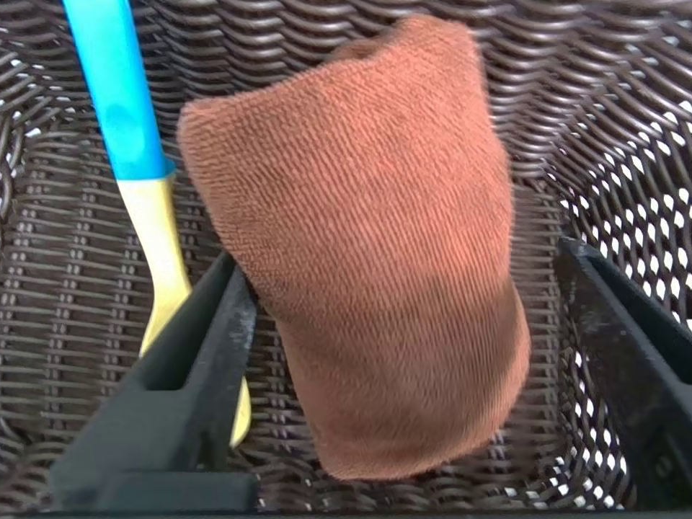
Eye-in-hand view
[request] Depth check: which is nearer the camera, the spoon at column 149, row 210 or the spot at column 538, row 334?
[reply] the spoon at column 149, row 210
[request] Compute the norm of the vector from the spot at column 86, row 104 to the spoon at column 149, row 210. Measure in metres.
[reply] approx. 0.088 m
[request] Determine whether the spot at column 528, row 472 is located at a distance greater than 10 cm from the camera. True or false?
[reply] true
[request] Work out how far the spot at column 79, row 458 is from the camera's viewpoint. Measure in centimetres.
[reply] approx. 6.9 cm
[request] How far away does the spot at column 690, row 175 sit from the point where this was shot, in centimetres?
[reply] approx. 15.3 cm
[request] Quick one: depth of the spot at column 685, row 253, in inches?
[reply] approx. 6.0 in
